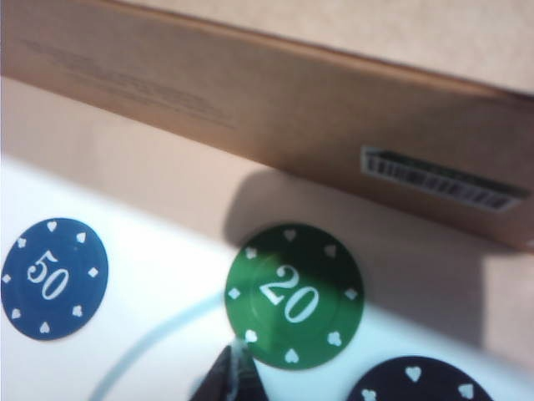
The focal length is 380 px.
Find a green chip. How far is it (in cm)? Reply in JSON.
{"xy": [294, 292], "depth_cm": 10.5}
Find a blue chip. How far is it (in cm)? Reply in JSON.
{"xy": [54, 273], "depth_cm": 12.2}
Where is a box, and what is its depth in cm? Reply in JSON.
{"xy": [342, 120], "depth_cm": 6.2}
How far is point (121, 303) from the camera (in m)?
0.116
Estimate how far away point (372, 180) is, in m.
0.086
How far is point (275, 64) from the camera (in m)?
0.053
